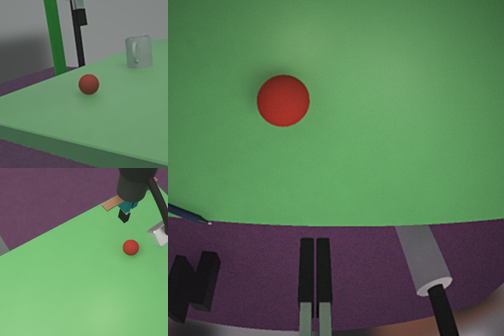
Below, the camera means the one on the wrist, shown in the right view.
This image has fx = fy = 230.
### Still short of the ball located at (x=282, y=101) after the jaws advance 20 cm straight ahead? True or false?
false

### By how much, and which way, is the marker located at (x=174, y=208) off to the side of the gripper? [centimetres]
left by 18.9 cm

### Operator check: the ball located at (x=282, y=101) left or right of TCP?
left

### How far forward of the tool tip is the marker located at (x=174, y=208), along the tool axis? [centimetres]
about 12.2 cm

